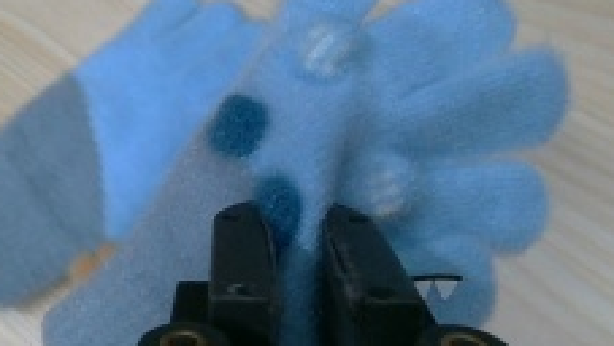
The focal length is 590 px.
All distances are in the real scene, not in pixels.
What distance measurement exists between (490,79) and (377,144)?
21mm

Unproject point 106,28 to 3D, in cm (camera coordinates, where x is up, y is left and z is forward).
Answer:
(5.7, 7.9, 22.8)

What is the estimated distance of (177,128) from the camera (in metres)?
0.202

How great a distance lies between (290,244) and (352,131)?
2.0 centimetres

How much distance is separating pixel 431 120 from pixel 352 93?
0.56 inches

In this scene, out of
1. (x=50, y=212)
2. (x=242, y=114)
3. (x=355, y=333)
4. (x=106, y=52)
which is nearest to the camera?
(x=355, y=333)

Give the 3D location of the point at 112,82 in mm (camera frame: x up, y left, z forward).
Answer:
(33, 70, 206)

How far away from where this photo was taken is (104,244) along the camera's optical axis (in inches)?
7.30

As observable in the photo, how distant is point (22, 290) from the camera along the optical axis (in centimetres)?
18.0

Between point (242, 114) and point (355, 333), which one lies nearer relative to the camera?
point (355, 333)

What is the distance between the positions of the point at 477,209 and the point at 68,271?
136mm

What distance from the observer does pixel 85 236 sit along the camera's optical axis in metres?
0.185

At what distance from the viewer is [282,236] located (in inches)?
3.40

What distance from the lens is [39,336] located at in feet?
0.610

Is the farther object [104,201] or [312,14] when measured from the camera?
[104,201]

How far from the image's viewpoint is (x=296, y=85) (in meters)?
0.092

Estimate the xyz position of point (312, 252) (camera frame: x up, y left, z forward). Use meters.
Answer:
(-0.012, -0.001, 0.085)

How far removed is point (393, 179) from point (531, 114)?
0.089 feet

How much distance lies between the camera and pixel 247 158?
9.1cm

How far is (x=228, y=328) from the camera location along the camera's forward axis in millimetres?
63

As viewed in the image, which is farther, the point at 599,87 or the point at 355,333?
the point at 599,87

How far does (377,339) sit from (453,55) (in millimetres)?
53

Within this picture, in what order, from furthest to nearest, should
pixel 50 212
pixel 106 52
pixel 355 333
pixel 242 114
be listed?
pixel 106 52 > pixel 50 212 > pixel 242 114 > pixel 355 333
